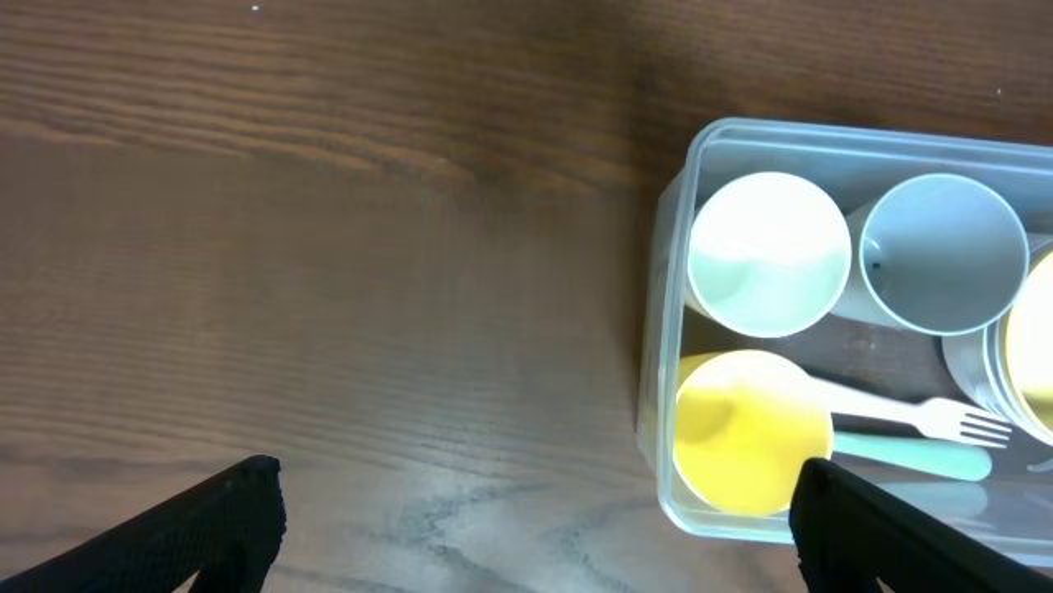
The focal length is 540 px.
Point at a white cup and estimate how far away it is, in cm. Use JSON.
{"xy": [769, 249], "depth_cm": 24.5}
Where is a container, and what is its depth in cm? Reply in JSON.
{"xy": [882, 359], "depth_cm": 33.1}
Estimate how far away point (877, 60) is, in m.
0.338
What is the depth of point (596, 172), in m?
0.331
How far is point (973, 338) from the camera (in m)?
0.291
